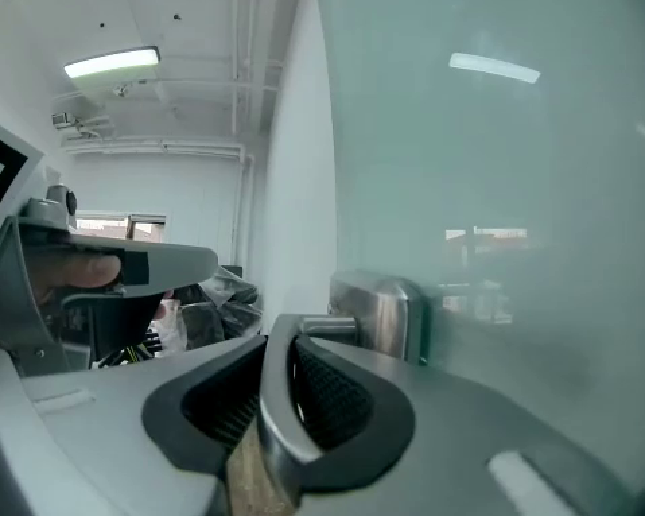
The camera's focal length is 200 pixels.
Is the spot at (199, 341) or the spot at (146, 200) the nearer one? Reply in plain English.
Comparing the spot at (199, 341) with the spot at (146, 200), the nearer to the camera is the spot at (199, 341).

Okay, the spot at (152, 191) versus the spot at (181, 332): which one's closer to the camera? Reply in plain English.
For the spot at (152, 191) versus the spot at (181, 332), closer to the camera is the spot at (181, 332).

Give me the range from the camera to the spot at (234, 307). Reply in plain English.
The distance from the camera to the spot at (234, 307) is 4.0 feet.

depth of the spot at (182, 107)
Reply in plain English.
The camera sees the spot at (182, 107) at a depth of 7.9 feet.

In the actual world, the spot at (152, 191) is how far from the spot at (234, 307)? Reply in plain English.
The Euclidean distance from the spot at (152, 191) to the spot at (234, 307) measures 9.6 feet.

does the spot at (225, 233) exceed 5 feet in distance from the camera
yep

